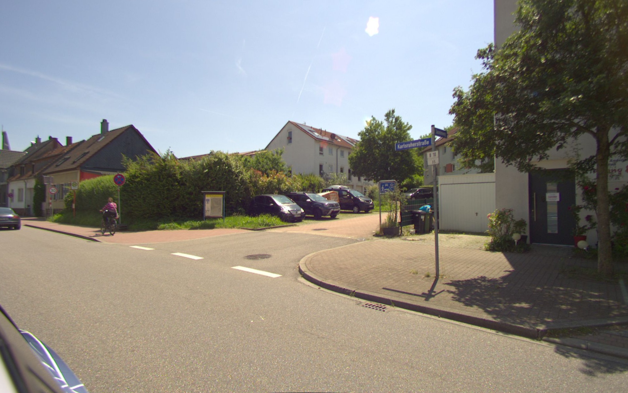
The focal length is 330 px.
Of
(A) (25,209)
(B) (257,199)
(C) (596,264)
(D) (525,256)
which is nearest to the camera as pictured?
(C) (596,264)

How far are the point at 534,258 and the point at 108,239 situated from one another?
15.3 meters

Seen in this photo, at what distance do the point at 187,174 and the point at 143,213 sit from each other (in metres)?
3.11

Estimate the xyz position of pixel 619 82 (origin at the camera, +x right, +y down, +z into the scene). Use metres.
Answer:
(4.22, -1.49, 4.44)

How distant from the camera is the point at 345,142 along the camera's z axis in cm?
5871

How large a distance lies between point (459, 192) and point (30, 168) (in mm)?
50834

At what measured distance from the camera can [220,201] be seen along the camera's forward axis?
55.7 ft

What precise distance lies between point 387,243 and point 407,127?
3739 centimetres

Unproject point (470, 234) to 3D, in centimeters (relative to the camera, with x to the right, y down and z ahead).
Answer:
(627, 150, 1272)

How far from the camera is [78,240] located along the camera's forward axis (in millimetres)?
14386

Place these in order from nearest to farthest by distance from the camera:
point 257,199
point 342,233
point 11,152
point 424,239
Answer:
point 424,239 < point 342,233 < point 257,199 < point 11,152

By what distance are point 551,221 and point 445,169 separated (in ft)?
128

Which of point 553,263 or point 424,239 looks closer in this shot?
point 553,263

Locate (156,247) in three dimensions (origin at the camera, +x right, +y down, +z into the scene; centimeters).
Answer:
(-528, 175, 1133)

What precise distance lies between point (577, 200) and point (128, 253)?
12.7m

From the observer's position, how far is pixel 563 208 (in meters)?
8.97

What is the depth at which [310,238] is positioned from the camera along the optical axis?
11891 millimetres

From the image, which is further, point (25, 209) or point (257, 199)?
point (25, 209)

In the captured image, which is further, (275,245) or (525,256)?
(275,245)

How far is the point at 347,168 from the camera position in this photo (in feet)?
181

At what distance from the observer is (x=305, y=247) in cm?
1033

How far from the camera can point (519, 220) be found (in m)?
9.30

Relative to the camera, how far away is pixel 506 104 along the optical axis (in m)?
5.86
